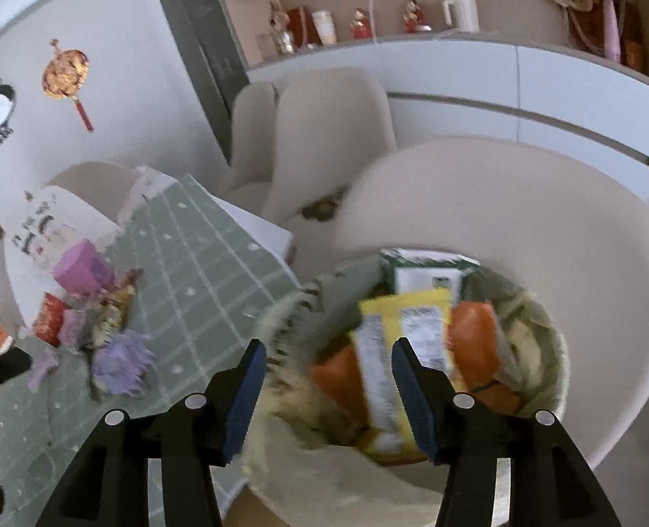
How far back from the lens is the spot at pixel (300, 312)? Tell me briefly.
The z-distance from the camera to the spot at pixel (300, 312) is 23.1 centimetres.

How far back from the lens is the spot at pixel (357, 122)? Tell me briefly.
The z-distance from the camera to the spot at pixel (357, 122) is 77.3 centimetres.

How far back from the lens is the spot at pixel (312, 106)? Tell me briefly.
The z-distance from the camera to the spot at pixel (312, 106) is 80.5 centimetres.

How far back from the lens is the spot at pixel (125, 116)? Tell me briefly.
The z-distance from the camera to the spot at pixel (125, 116) is 153.2 centimetres.

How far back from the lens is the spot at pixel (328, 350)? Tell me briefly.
The z-distance from the camera to the spot at pixel (328, 350) is 23.4 centimetres.

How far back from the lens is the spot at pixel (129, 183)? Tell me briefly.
The z-distance from the camera to the spot at pixel (129, 183) is 74.9 centimetres.

